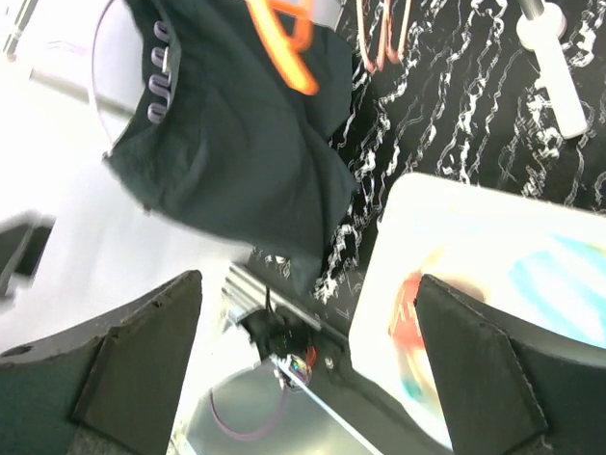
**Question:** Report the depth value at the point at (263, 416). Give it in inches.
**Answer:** roughly 31.2 inches

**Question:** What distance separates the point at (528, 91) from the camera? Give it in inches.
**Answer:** roughly 22.1 inches

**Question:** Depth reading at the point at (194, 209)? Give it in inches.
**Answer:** roughly 21.5 inches

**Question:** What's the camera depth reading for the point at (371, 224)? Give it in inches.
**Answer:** roughly 27.9 inches

